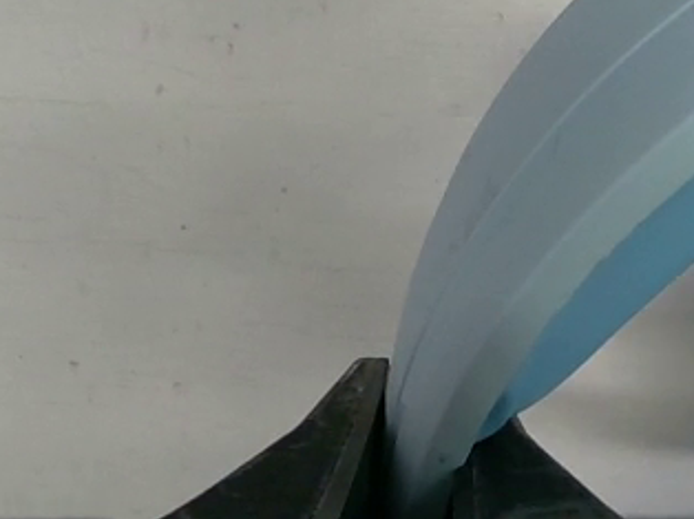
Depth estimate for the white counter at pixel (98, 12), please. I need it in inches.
10.6
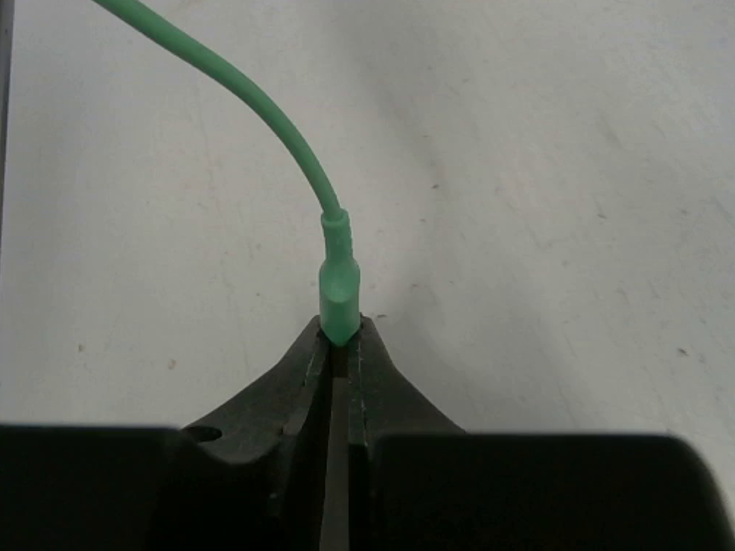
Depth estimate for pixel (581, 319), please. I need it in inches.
5.4
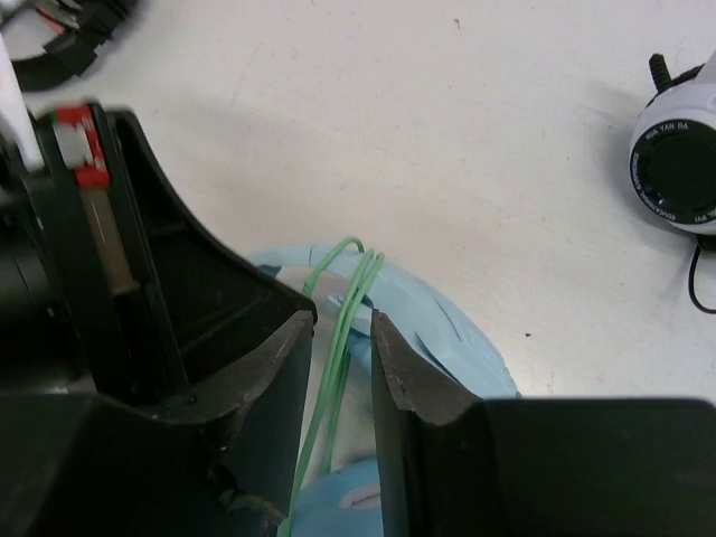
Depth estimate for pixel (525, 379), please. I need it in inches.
11.1
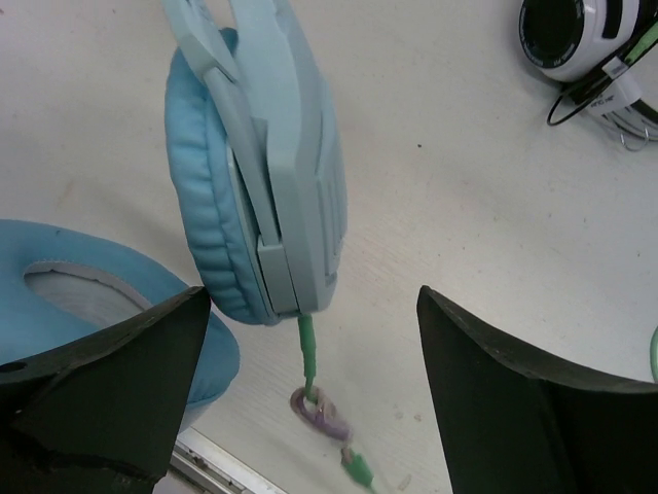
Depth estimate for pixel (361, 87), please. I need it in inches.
14.3
